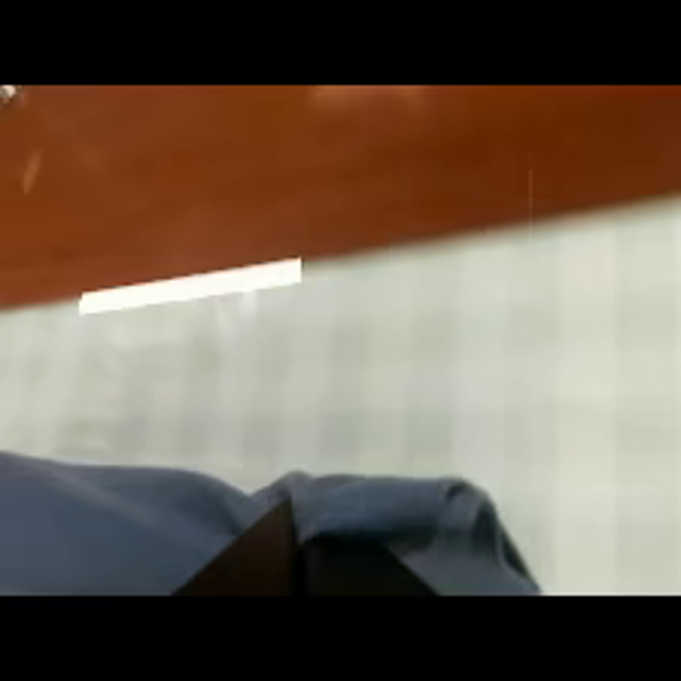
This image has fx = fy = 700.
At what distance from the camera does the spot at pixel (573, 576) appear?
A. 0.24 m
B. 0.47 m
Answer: B.
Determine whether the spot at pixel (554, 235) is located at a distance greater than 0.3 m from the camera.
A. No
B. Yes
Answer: B.
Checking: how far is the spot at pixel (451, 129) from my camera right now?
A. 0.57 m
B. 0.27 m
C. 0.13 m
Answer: A.
